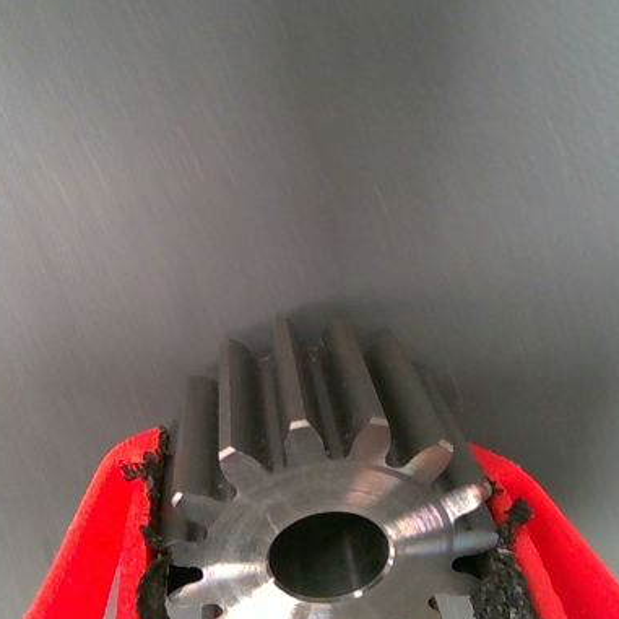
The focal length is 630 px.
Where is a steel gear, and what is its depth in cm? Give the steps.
Pixel: (327, 486)
Endpoints: (168, 489), (487, 498)
Size in the image = √((487 - 168)² + (498 - 489)²) = 319 px
Physical size ≈ 3.8 cm
Depth = focal length · physical size / size in the image = 630 · 3.8 / 319 = 7.5 cm
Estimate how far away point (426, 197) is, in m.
0.085
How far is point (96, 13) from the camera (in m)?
0.073
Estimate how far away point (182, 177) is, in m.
0.082
